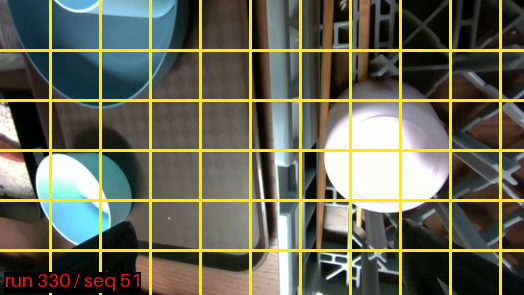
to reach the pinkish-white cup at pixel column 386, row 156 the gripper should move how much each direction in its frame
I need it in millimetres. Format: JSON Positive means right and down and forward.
{"right_mm": 59, "down_mm": -16, "forward_mm": 39}

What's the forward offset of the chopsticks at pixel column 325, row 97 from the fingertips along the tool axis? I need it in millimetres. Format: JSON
{"result_mm": 131}

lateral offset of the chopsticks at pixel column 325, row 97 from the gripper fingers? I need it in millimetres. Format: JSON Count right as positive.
{"right_mm": 50}

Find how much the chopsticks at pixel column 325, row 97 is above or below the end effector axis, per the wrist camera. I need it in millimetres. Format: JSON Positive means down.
{"down_mm": -20}

